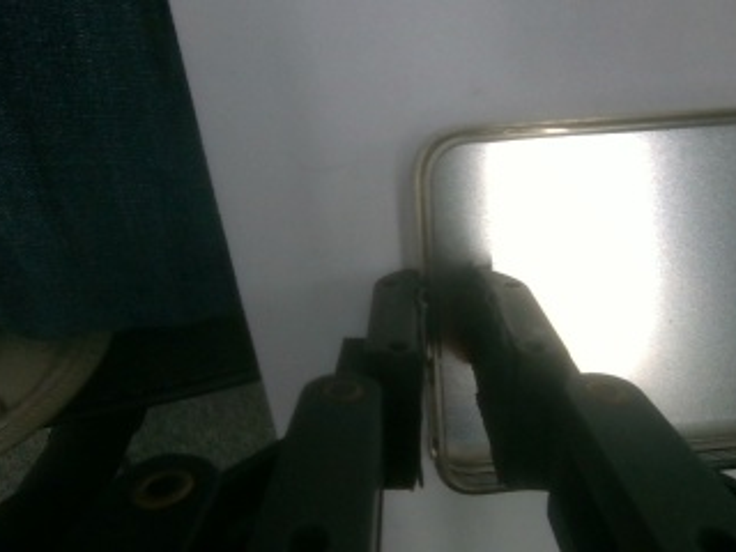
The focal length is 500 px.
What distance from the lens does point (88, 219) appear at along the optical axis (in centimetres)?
15.6

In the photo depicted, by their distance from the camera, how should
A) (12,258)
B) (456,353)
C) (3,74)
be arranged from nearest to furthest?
(456,353) < (3,74) < (12,258)

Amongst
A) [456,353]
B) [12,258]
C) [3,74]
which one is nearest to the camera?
[456,353]

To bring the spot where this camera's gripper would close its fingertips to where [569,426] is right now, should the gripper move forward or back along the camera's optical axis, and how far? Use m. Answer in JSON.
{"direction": "back", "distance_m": 0.051}

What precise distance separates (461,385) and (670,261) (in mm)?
55

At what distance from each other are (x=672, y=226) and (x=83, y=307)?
7.17 inches

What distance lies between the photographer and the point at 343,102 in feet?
0.33

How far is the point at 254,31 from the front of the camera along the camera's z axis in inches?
3.78

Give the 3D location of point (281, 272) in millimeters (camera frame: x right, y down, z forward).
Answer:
(-18, -1, 109)

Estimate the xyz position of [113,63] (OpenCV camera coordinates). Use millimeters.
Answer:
(-68, -57, 138)

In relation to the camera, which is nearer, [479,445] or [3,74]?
[479,445]

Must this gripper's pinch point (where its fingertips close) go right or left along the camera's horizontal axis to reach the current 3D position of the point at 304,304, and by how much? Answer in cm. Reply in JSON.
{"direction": "left", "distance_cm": 3.0}

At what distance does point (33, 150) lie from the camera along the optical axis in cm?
14.2

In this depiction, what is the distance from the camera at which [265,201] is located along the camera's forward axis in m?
0.10

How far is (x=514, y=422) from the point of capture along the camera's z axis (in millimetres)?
70

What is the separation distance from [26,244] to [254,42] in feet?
0.36

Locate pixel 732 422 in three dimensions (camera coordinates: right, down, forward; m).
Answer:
(0.081, 0.033, 0.105)

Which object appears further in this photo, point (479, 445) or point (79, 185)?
point (79, 185)

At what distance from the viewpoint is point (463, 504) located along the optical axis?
0.13 m

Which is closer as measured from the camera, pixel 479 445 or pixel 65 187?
pixel 479 445

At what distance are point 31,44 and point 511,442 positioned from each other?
0.15 meters

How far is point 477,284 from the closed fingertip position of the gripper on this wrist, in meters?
0.02

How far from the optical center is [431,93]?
0.324ft

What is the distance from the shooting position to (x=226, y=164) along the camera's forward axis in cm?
10.3

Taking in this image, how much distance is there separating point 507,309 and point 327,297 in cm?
4.4

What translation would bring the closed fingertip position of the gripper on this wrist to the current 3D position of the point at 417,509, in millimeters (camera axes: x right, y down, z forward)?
(-4, 54, 16)

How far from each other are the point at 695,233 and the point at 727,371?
36 millimetres
